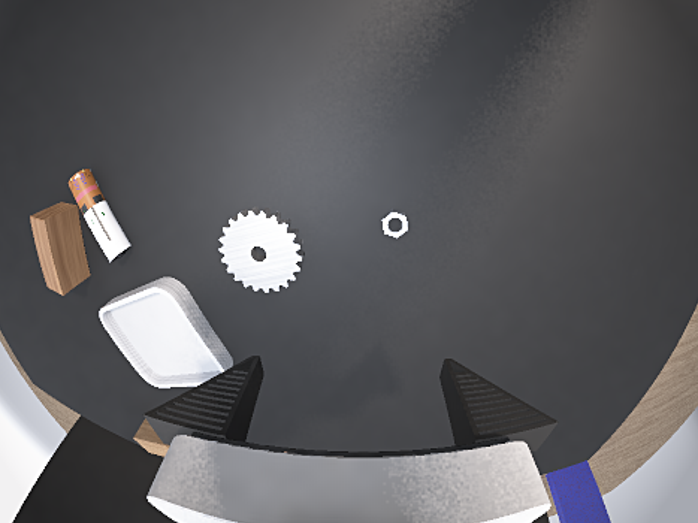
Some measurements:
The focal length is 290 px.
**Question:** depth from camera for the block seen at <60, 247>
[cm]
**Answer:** 15.4cm

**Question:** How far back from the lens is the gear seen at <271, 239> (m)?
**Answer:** 0.160m

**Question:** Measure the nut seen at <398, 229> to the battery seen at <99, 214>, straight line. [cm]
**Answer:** 20.2cm

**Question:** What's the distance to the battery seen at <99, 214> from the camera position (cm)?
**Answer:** 15.2cm

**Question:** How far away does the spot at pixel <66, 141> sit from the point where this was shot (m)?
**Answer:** 0.143m

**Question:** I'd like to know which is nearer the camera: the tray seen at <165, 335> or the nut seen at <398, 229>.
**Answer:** The nut

